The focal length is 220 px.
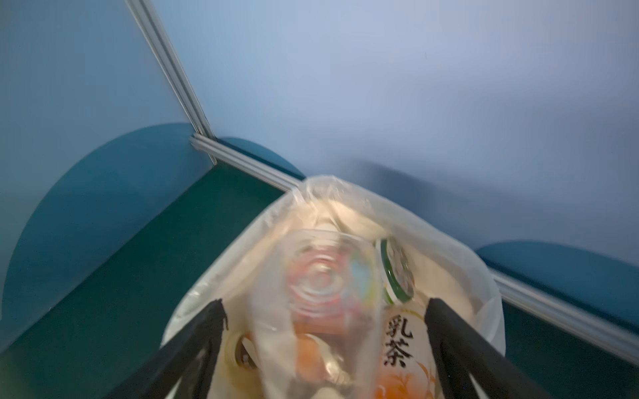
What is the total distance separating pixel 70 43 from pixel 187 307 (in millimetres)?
522

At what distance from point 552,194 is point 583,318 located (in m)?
0.248

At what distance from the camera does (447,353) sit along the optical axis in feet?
0.267

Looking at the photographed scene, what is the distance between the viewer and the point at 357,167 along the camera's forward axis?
471 mm

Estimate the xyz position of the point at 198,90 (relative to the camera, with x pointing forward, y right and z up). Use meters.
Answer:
(0.598, -0.328, 0.234)

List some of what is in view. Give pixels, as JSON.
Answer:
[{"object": "blurred clear bottle", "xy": [328, 276]}]

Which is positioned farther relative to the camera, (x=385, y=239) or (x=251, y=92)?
(x=251, y=92)

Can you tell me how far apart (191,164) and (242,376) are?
1.970 feet

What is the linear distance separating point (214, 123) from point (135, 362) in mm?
545

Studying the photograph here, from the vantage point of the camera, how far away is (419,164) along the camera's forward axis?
387 mm

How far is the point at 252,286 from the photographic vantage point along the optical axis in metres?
0.261

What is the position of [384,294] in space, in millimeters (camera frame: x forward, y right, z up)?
(232, 66, -107)

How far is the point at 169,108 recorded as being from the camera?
1.918ft

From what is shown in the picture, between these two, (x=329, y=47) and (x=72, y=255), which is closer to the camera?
(x=329, y=47)

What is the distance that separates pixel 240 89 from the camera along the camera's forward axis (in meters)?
0.504

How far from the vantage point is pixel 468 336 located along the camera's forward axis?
0.070m

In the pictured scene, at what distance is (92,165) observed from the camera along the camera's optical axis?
0.488 meters

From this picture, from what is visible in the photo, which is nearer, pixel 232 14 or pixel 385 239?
pixel 385 239
